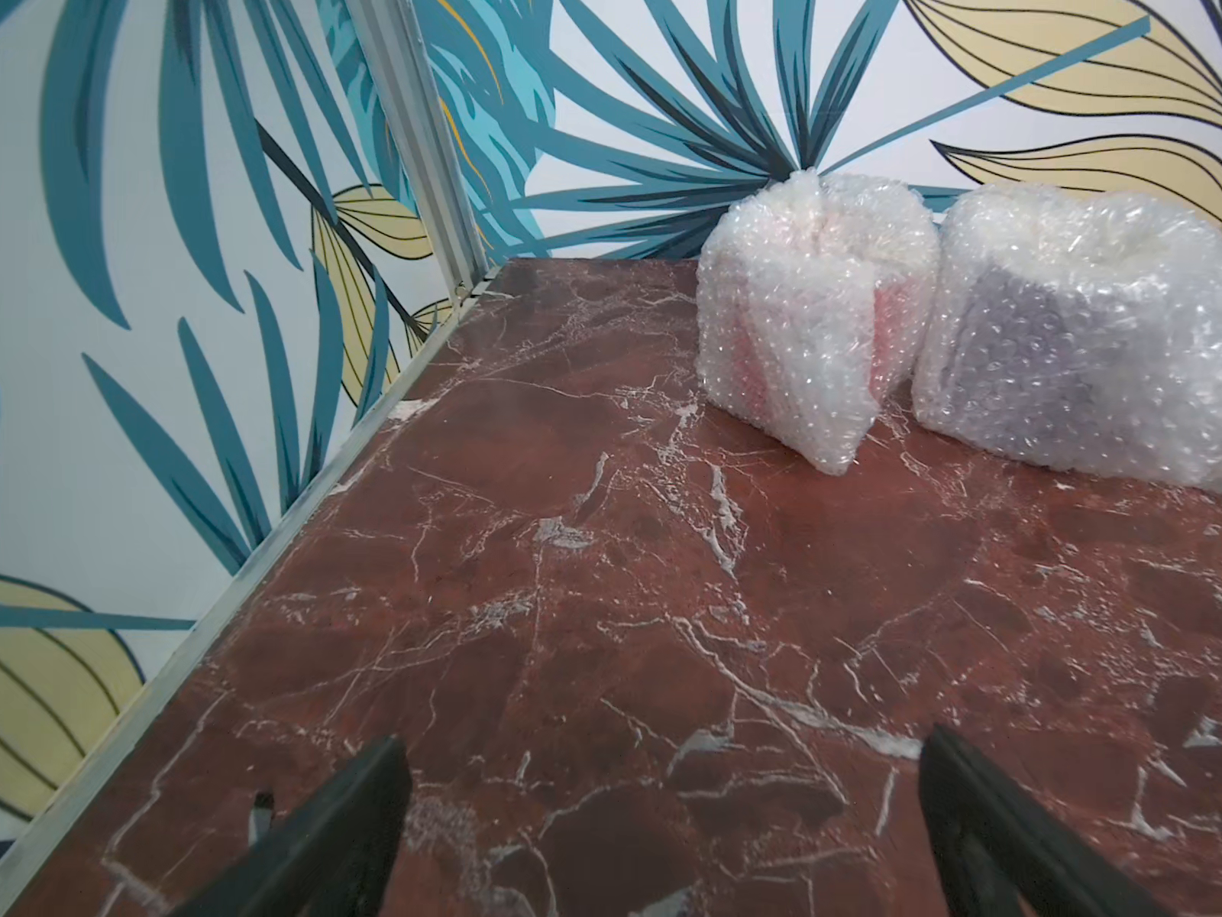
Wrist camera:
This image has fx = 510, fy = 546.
Input: how wide would u say the bubble wrap seen at 844,351 is
(Unit: inches) Reply in plain English.
Output: Looks like 4.7 in.
